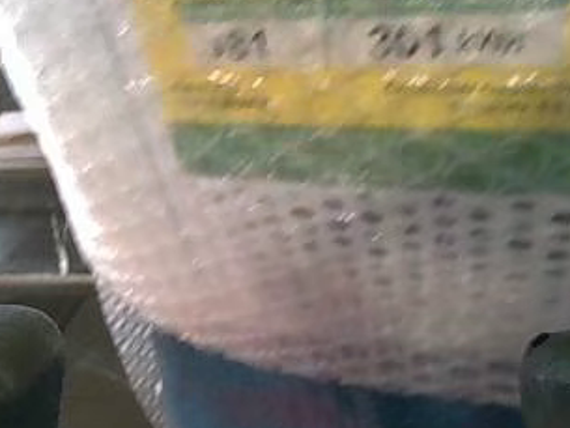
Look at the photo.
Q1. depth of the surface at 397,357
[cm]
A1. That's 18.3 cm.

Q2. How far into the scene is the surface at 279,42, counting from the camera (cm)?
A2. 13.3 cm from the camera.

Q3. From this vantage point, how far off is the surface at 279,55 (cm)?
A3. Estimated at 13.5 cm.

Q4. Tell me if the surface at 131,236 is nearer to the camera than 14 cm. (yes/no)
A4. no

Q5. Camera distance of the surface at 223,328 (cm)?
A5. Approximately 20.6 cm.

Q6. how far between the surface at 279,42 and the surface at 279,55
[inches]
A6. Straight line: 0.1 in.

